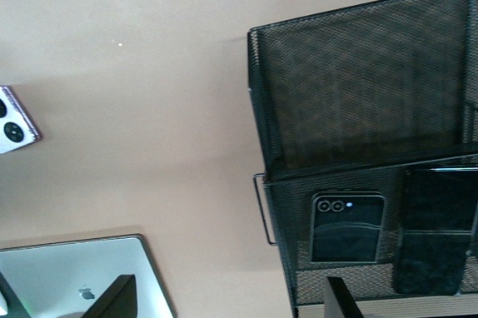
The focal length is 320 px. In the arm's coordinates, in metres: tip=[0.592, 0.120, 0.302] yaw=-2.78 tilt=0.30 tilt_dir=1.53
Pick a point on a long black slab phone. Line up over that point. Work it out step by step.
Long black slab phone: at (436, 229)
Going straight down, the gripper lands at: (263, 158)
Gap right in the picture ≈ 0.178 m
Gap up in the picture ≈ -0.067 m
Picture right, in the arm's axes = (cos(yaw), sin(yaw)) = (cos(-2.78), sin(-2.78)) = (-0.935, -0.354)
Picture up, in the arm's axes = (-sin(yaw), cos(yaw)) = (0.354, -0.935)
Move = gap right × picture right + gap up × picture up = 0.178 × (-0.935, -0.354) + (-0.067) × (0.354, -0.935) = (-0.190, 0.000) m
Target = tip + move = (0.592, 0.120) + (-0.190, 0.000) = (0.402, 0.120) m
Distance to move = √((-0.190)² + 0.000²) = 0.190 m
Lined up before moving (within 0.02 m)? 0.190 ≥ 0.02, so no
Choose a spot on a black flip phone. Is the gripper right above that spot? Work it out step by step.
Black flip phone: at (347, 227)
Going straight down, the gripper lands at: (263, 158)
Gap right in the picture ≈ 0.088 m
Gap up in the picture ≈ -0.067 m
Picture right, in the arm's axes = (cos(yaw), sin(yaw)) = (cos(-2.78), sin(-2.78)) = (-0.935, -0.354)
Picture up, in the arm's axes = (-sin(yaw), cos(yaw)) = (0.354, -0.935)
Move = gap right × picture right + gap up × picture up = 0.088 × (-0.935, -0.354) + (-0.067) × (0.354, -0.935) = (-0.106, 0.031) m
Target = tip + move = (0.592, 0.120) + (-0.106, 0.031) = (0.486, 0.151) m
Distance to move = √((-0.106)² + 0.031²) = 0.110 m
Lined up (within 0.02 m)? 0.110 ≥ 0.02, so no
